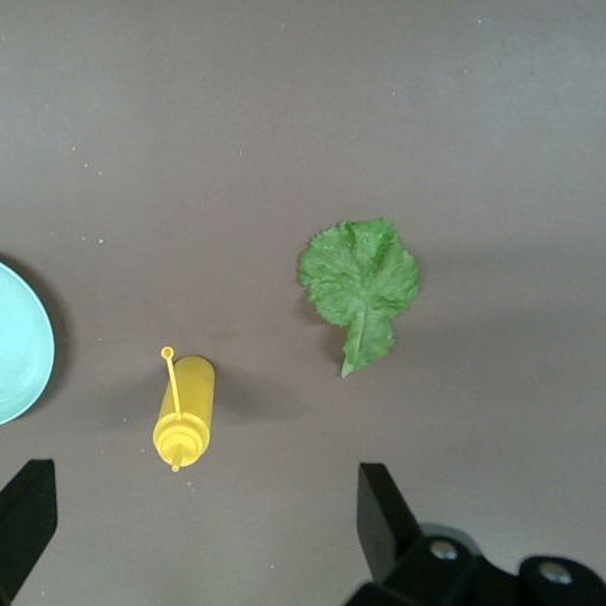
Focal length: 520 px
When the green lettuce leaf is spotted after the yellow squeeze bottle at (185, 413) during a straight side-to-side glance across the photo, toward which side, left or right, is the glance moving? right
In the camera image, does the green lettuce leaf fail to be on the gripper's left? yes
